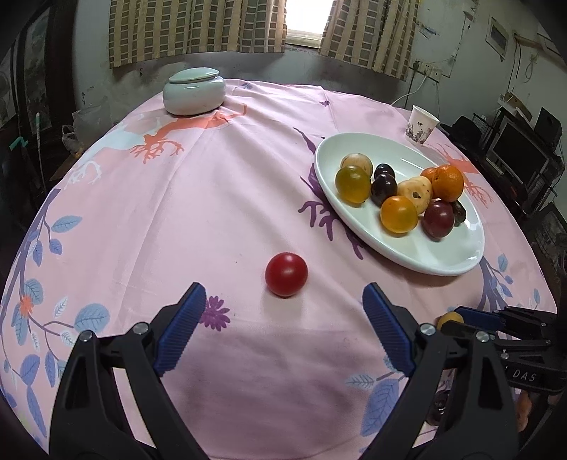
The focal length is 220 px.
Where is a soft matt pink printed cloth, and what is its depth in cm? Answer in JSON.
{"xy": [220, 198], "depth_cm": 22.1}
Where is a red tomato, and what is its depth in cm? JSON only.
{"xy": [286, 274], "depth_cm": 15.2}
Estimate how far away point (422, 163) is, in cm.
30.7
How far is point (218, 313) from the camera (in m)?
0.145
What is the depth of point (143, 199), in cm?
20.5
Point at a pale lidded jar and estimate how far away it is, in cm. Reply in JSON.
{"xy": [194, 93], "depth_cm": 33.6}
